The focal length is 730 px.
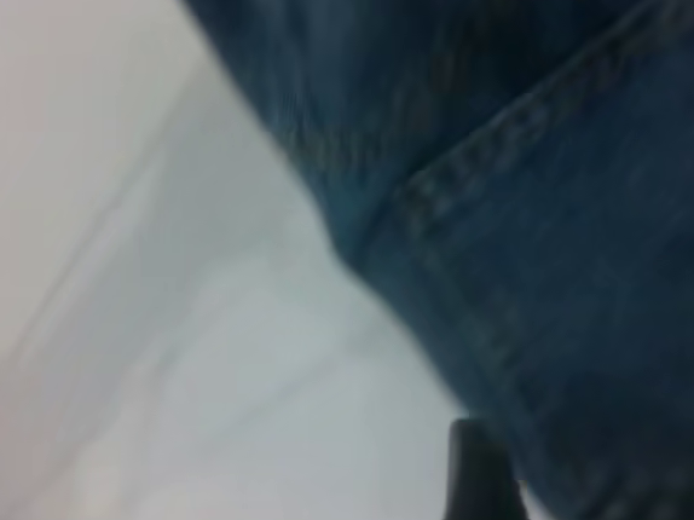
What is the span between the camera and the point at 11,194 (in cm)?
36.9

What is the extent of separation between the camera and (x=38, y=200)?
0.36m

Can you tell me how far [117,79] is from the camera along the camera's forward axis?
34.0 cm

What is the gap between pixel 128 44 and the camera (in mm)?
338

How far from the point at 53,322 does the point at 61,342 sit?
0.01 m

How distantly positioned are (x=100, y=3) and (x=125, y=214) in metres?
0.10

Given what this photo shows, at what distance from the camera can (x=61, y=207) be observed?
351 millimetres

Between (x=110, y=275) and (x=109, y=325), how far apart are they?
0.074 ft

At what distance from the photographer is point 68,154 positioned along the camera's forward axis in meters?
0.35

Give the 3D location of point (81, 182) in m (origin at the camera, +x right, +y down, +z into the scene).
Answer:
(-0.124, -0.036, 0.346)

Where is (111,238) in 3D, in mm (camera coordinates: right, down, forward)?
(-106, -9, 332)

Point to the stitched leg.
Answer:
(571, 281)

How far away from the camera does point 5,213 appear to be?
0.37m

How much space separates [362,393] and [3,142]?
0.24 m

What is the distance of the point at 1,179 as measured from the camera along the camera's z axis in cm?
37.4
